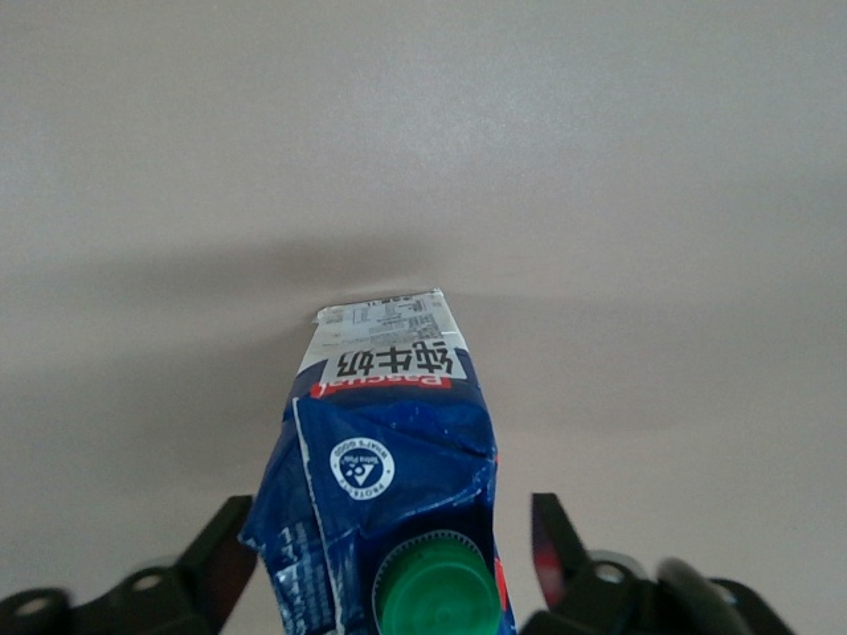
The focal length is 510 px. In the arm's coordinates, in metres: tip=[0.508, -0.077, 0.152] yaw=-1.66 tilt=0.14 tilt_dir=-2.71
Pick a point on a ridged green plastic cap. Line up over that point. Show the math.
Ridged green plastic cap: at (437, 594)
Going straight down, the gripper lands at: (392, 505)
Error right in the picture: about 0.010 m
Error up in the picture: about 0.003 m
Picture right, in the arm's axes = (cos(yaw), sin(yaw)) = (cos(-1.66), sin(-1.66)) = (-0.089, -0.996)
Picture up, in the arm's axes = (-sin(yaw), cos(yaw)) = (0.996, -0.089)
Move = error right * picture right + error up * picture up = 0.010 * (-0.089, -0.996) + 0.003 * (0.996, -0.089) = (0.002, -0.010) m
New position = tip + move = (0.508, -0.077) + (0.002, -0.010) = (0.510, -0.087) m
Distance to move = sqrt(0.002^2 + (-0.010)^2) = 0.010 m
Lined up before the move (within 0.02 m)? 0.010 < 0.02, so yes
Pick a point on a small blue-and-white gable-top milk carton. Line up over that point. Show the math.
Small blue-and-white gable-top milk carton: at (389, 451)
Going straight down, the gripper lands at: (392, 505)
Error right in the picture: about -0.001 m
Error up in the picture: about 0.028 m
Picture right, in the arm's axes = (cos(yaw), sin(yaw)) = (cos(-1.66), sin(-1.66)) = (-0.089, -0.996)
Picture up, in the arm's axes = (-sin(yaw), cos(yaw)) = (0.996, -0.089)
Move = error right * picture right + error up * picture up = -0.001 * (-0.089, -0.996) + 0.028 * (0.996, -0.089) = (0.028, -0.001) m
New position = tip + move = (0.508, -0.077) + (0.028, -0.001) = (0.536, -0.078) m
Distance to move = sqrt(0.028^2 + (-0.001)^2) = 0.028 m
Lined up before the move (within 0.02 m)? 0.028 >= 0.02, so no
